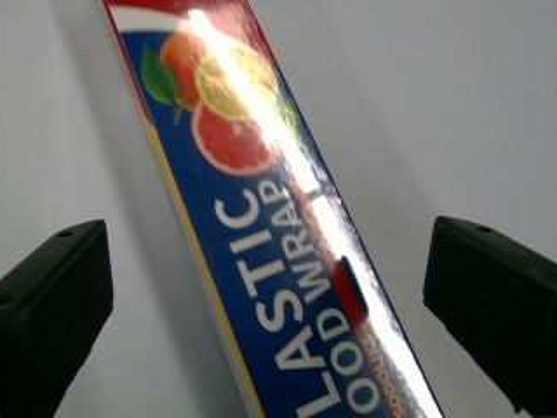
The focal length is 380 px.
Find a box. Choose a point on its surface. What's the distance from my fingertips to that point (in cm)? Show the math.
Where the fingertips would meet: pixel (266, 230), depth ≈ 11.2 cm
Box: pixel (319, 352), depth ≈ 11.2 cm
Ahead = object depth − fingertip depth = 11.2 − 11.2 = 0.0 cm
Right of the fingertips ≈ 1.6 cm
Down from the fingertips ≈ 3.6 cm
Straight-line distance = √(ahead² + right² + down²) = √(0.0² + 1.6² + 3.6²) = 3.9 cm
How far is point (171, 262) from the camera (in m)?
0.171
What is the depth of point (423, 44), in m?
0.212
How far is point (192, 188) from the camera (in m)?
0.120
